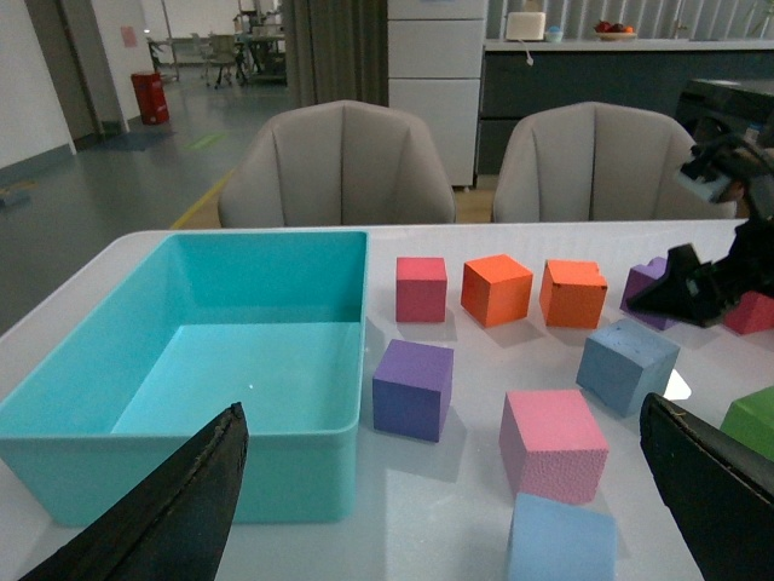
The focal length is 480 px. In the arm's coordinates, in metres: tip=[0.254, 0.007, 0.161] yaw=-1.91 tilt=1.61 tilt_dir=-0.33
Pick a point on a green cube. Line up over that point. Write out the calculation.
Green cube: pixel (747, 423)
Going straight down, the gripper lands: below the image
Error right in the image: about 0.272 m
Error up in the image: about 0.197 m
Image right, in the arm's axes = (cos(yaw), sin(yaw)) = (cos(-1.91), sin(-1.91)) = (-0.333, -0.943)
Image up, in the arm's axes = (-sin(yaw), cos(yaw)) = (0.943, -0.333)
Move = error right * image right + error up * image up = 0.272 * (-0.333, -0.943) + 0.197 * (0.943, -0.333) = (0.095, -0.322) m
Goal = tip + move = (0.254, 0.007) + (0.095, -0.322) = (0.349, -0.315) m
Length of the move = sqrt(0.095^2 + (-0.322)^2) = 0.336 m
Lined up already (within 0.02 m)? 0.336 >= 0.02, so no
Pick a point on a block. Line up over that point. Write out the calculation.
Block: pixel (554, 448)
Going straight down, the gripper lands: below the image
Error right in the image: about 0.114 m
Error up in the image: about 0.165 m
Image right, in the arm's axes = (cos(yaw), sin(yaw)) = (cos(-1.91), sin(-1.91)) = (-0.333, -0.943)
Image up, in the arm's axes = (-sin(yaw), cos(yaw)) = (0.943, -0.333)
Move = error right * image right + error up * image up = 0.114 * (-0.333, -0.943) + 0.165 * (0.943, -0.333) = (0.118, -0.162) m
Goal = tip + move = (0.254, 0.007) + (0.118, -0.162) = (0.372, -0.155) m
Length of the move = sqrt(0.118^2 + (-0.162)^2) = 0.200 m
Lined up already (within 0.02 m)? 0.200 >= 0.02, so no
